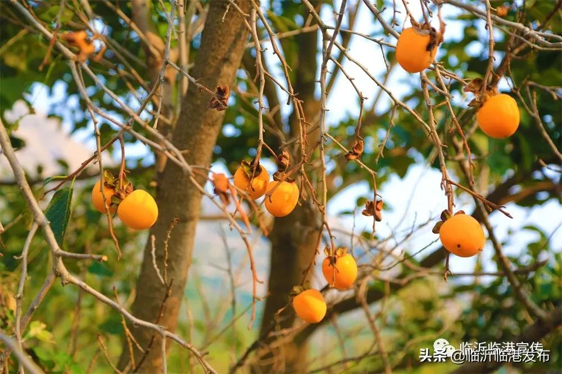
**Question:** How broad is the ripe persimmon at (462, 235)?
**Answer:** 52 millimeters.

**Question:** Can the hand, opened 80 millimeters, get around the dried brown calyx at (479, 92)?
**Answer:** Yes.

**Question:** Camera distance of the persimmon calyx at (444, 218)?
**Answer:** 963 millimeters.

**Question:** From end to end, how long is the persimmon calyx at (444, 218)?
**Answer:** 43 millimeters.

